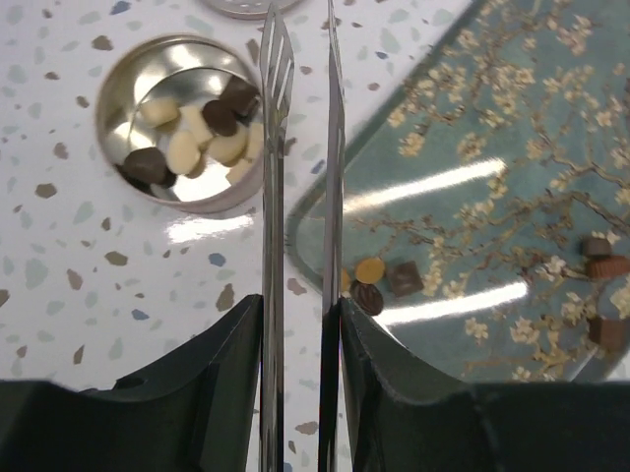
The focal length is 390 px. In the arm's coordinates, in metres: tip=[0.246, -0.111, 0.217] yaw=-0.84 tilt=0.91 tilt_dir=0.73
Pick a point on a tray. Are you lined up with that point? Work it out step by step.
Tray: pixel (493, 162)
Spot straight below the gripper: (310, 282)
Offset right in the picture ~ 0.169 m
Offset up in the picture ~ 0.109 m
Picture right, in the arm's axes = (cos(yaw), sin(yaw)) = (cos(-0.84), sin(-0.84)) = (0.667, -0.745)
Picture up, in the arm's axes = (-sin(yaw), cos(yaw)) = (0.745, 0.667)
Move = offset right * picture right + offset up * picture up = 0.169 * (0.667, -0.745) + 0.109 * (0.745, 0.667) = (0.194, -0.053) m
New position = tip + move = (0.246, -0.111) + (0.194, -0.053) = (0.440, -0.164) m
Distance to move = sqrt(0.194**2 + (-0.053)**2) = 0.201 m
Lined up (within 0.02 m)? 0.201 >= 0.02, so no
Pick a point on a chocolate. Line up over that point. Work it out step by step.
Chocolate: pixel (220, 118)
Spot straight below the gripper: (310, 282)
Offset right in the picture ~ -0.077 m
Offset up in the picture ~ 0.142 m
Picture right, in the arm's axes = (cos(yaw), sin(yaw)) = (cos(-0.84), sin(-0.84)) = (0.667, -0.745)
Picture up, in the arm's axes = (-sin(yaw), cos(yaw)) = (0.745, 0.667)
Move = offset right * picture right + offset up * picture up = -0.077 * (0.667, -0.745) + 0.142 * (0.745, 0.667) = (0.054, 0.152) m
New position = tip + move = (0.246, -0.111) + (0.054, 0.152) = (0.300, 0.041) m
Distance to move = sqrt(0.054**2 + 0.152**2) = 0.161 m
Lined up before the move (within 0.02 m)? 0.161 >= 0.02, so no
